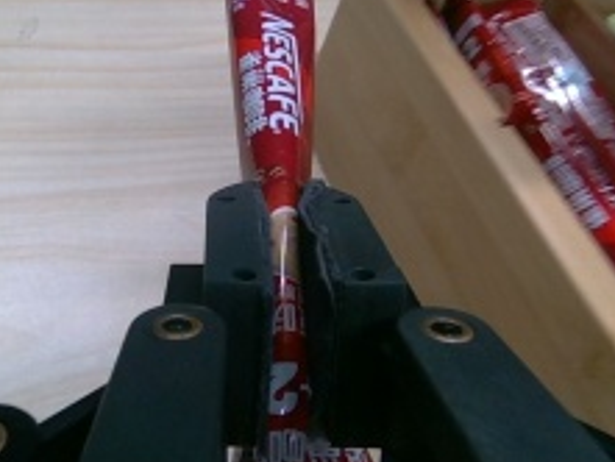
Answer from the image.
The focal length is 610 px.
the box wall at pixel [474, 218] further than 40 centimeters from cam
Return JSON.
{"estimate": false}
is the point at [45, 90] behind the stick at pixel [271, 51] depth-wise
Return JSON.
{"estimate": true}
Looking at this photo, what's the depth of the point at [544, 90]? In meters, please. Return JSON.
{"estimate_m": 0.194}
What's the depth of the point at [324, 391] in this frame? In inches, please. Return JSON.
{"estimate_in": 3.1}
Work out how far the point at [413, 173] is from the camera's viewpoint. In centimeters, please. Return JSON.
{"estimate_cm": 19.0}
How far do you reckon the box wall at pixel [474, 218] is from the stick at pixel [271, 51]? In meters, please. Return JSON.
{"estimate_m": 0.082}
